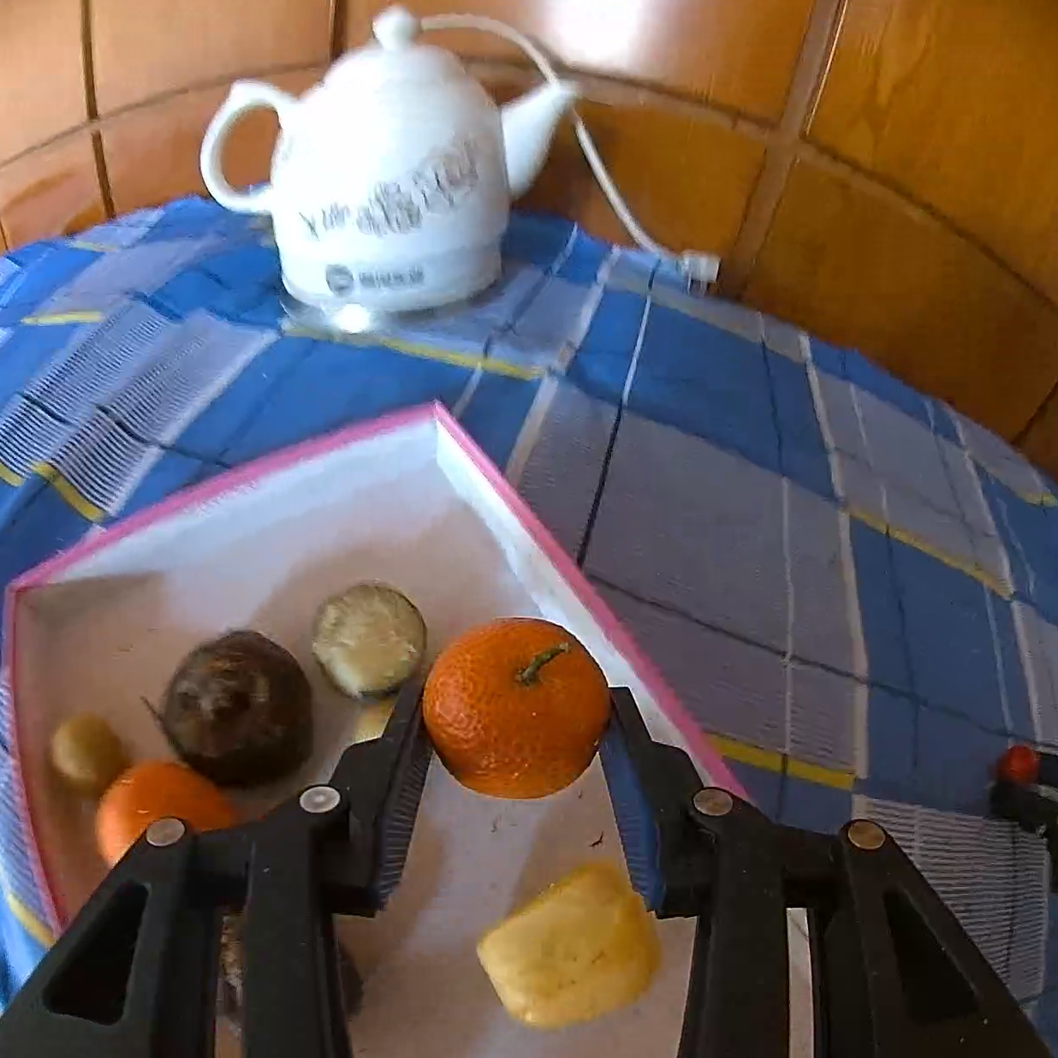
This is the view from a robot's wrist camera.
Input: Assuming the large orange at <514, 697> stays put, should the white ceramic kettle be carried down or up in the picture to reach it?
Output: down
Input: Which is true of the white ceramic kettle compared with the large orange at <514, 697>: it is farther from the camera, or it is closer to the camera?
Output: farther
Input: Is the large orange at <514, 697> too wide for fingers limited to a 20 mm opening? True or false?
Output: true
